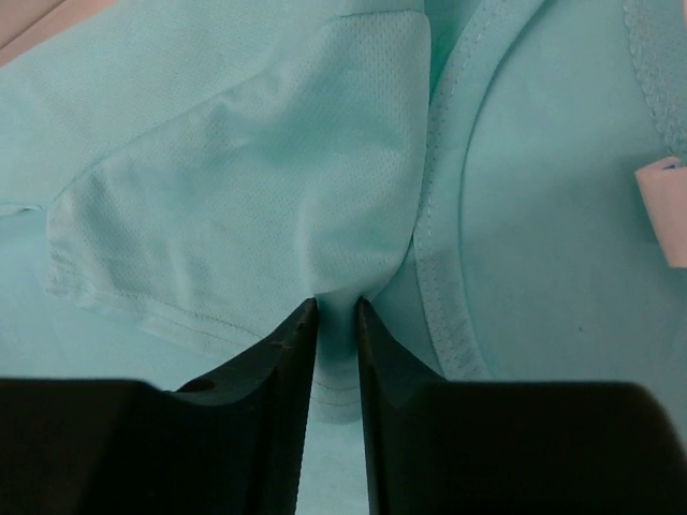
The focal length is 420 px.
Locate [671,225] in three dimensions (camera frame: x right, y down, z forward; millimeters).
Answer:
(83, -7, 108)

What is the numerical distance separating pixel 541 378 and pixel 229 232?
124 mm

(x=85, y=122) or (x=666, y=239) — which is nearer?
(x=666, y=239)

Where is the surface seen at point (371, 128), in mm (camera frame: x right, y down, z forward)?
(6, -38, 126)

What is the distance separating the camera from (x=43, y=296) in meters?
0.217

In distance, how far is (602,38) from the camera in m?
0.116

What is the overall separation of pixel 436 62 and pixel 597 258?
0.077 metres

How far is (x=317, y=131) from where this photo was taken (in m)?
0.134

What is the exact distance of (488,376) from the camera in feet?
0.450

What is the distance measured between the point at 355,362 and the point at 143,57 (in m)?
0.151

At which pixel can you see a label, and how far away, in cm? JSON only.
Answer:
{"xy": [663, 204], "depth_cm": 10.8}

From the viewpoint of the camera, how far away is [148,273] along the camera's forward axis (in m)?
0.187

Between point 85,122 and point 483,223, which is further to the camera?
point 85,122

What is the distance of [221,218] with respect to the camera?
0.550 feet

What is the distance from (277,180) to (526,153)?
3.29 inches

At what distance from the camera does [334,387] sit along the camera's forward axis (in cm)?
15.4

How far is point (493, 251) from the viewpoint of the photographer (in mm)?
133

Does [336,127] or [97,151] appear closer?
[336,127]
